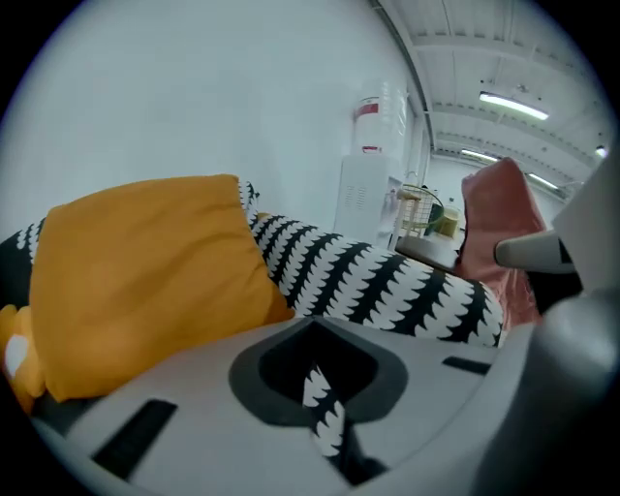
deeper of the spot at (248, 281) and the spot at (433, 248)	spot at (433, 248)
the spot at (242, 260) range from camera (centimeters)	25
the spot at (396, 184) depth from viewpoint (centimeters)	74
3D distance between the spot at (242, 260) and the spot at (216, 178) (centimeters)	23
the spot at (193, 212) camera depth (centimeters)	22
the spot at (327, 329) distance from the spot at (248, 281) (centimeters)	19
